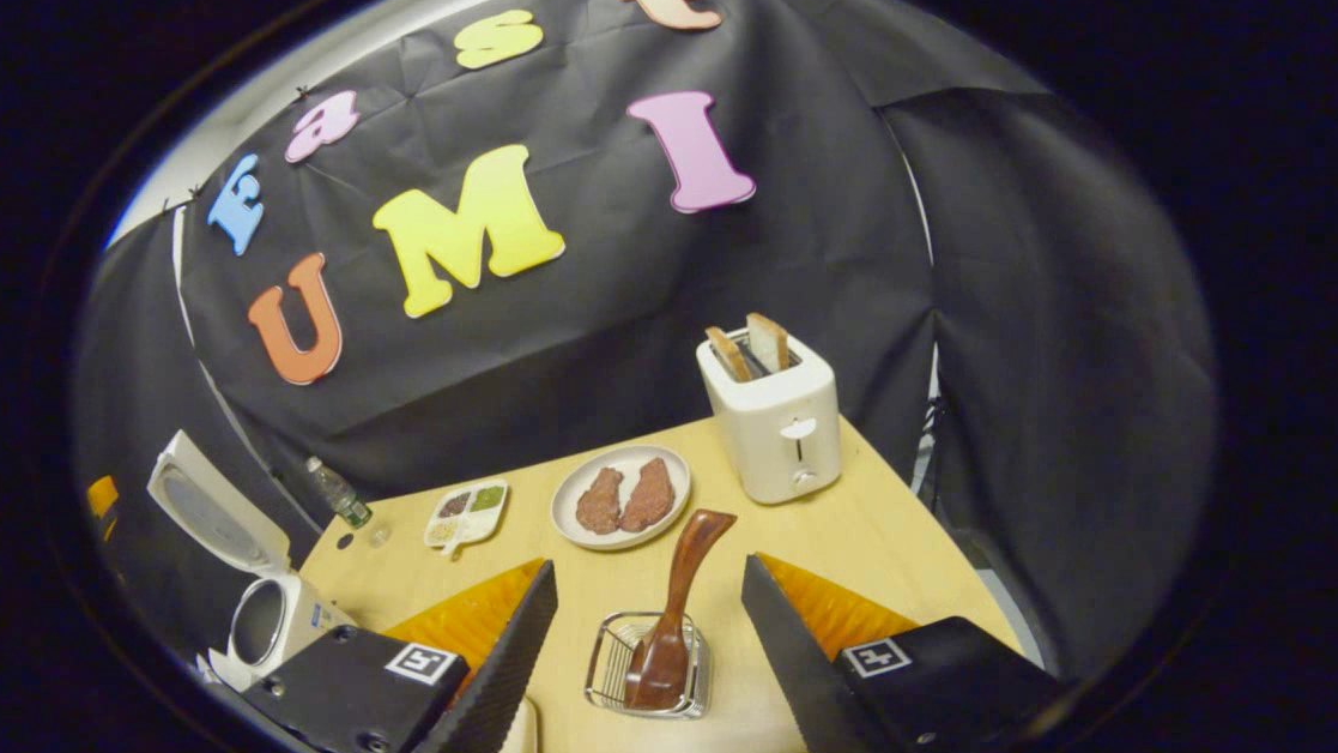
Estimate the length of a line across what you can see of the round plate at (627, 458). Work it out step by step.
True size ≈ 20.3 cm
Edge pixels: (552, 521), (688, 475)
Apparent size = sqrt((688 - 552)^2 + (521 - 475)^2) = 144 px
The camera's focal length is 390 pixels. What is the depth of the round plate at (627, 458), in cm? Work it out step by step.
Depth = focal length * true size / apparent size = 390 * 20.3 / 144 = 55.0 cm
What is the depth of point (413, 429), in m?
0.757
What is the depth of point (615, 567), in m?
0.425
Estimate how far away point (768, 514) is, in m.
0.424
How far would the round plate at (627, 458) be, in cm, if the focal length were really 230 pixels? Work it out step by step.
Depth = focal length * true size / apparent size = 230 * 20.3 / 144 = 32.4 cm
